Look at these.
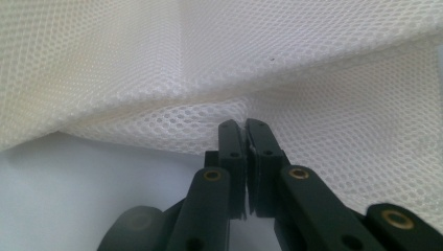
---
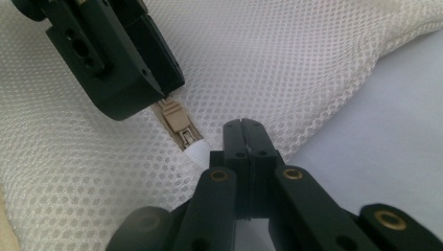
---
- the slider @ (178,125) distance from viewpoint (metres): 0.11
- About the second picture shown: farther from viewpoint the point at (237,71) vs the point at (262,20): point at (262,20)
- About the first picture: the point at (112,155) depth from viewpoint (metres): 0.12
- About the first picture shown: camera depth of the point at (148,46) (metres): 0.15
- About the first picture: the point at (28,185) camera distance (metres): 0.13
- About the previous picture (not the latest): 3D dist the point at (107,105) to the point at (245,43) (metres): 0.08
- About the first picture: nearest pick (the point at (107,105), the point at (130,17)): point at (107,105)
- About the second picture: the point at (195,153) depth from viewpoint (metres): 0.10
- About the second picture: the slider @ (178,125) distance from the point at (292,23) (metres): 0.12
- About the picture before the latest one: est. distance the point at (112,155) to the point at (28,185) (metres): 0.05
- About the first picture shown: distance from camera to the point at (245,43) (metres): 0.12
